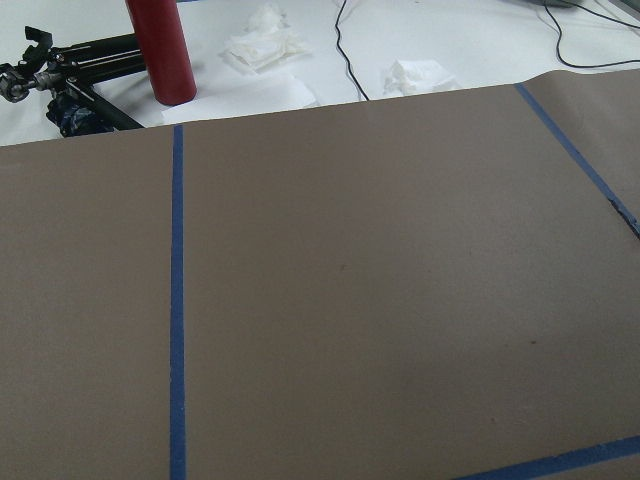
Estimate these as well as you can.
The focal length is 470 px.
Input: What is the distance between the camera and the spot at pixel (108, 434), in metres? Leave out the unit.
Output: 0.305
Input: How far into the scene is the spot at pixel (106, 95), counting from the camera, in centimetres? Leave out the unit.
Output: 71.8
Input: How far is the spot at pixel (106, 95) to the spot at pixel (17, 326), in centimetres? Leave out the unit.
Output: 47.5
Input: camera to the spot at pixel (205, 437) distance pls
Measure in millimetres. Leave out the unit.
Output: 304
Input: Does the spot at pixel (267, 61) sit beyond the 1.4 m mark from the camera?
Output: no
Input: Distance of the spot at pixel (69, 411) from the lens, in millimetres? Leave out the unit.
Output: 315
